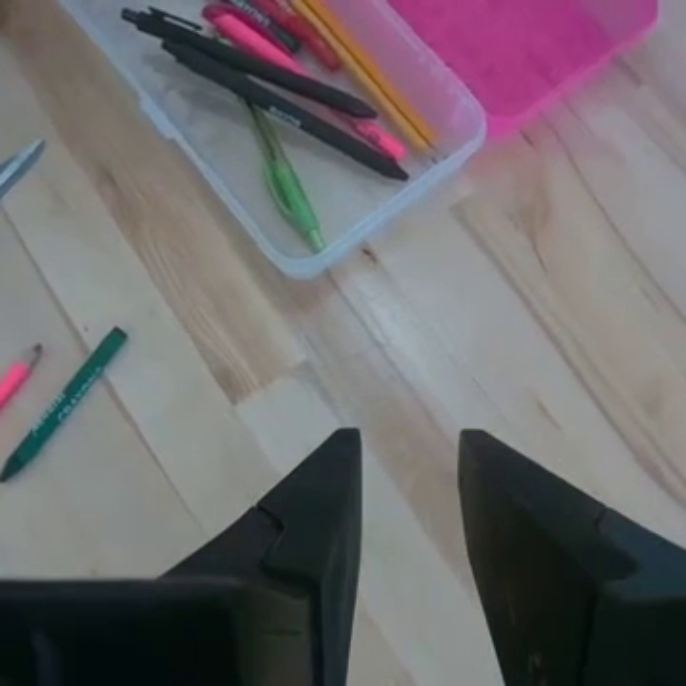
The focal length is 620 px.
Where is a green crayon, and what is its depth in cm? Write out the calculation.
Location: (94, 364)
Opposite edges: (2, 481), (120, 332)
Apparent span = sqrt((120 - 2)**2 + (481 - 332)**2) = 190 px
True span ~ 8.7 cm
Depth = focal length * true span / apparent span = 620 * 8.7 / 190 = 28.4 cm
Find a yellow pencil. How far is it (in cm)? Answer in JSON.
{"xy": [403, 105], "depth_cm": 33.9}
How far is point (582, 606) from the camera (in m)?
0.062
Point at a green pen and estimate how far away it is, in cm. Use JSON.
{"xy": [284, 187], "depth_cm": 32.3}
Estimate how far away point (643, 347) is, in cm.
33.2
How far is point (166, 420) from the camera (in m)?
0.301
